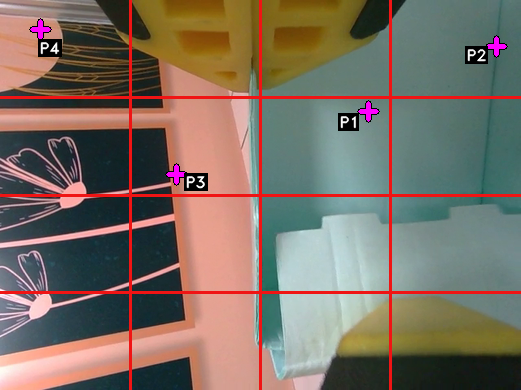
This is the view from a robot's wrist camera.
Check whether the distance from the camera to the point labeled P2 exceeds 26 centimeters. No.
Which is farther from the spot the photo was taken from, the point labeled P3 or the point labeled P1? Farther: the point labeled P3
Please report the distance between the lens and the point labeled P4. Somewhere near 57.1 centimeters.
